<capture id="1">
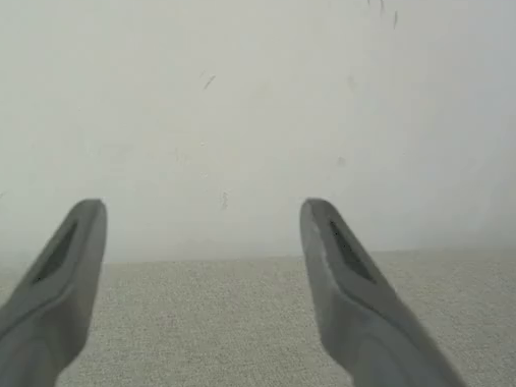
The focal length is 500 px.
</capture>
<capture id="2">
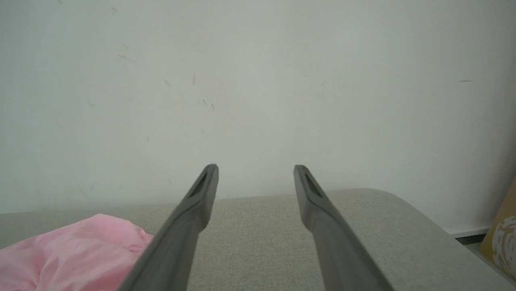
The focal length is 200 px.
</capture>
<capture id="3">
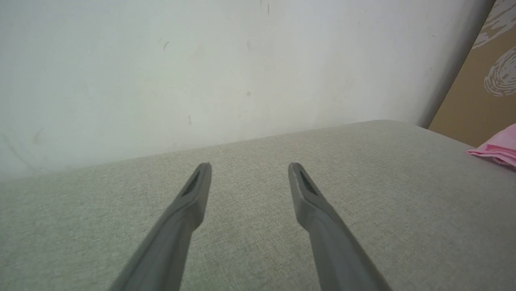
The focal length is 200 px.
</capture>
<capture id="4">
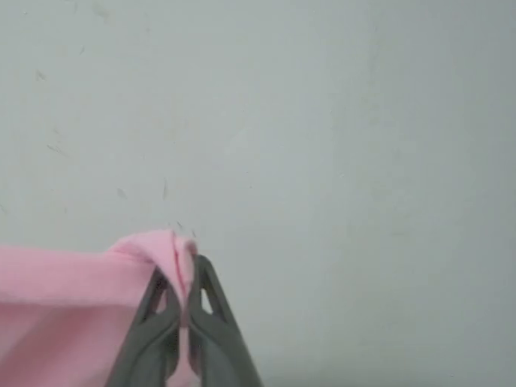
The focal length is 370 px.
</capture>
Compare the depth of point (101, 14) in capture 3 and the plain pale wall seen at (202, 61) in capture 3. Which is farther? plain pale wall seen at (202, 61) in capture 3
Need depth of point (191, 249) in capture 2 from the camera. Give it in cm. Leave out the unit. 7.2
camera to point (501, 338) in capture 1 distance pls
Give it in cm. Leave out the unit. 35.3
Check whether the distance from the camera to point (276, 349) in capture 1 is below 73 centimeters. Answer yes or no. Yes
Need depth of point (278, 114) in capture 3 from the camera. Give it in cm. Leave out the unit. 48.7
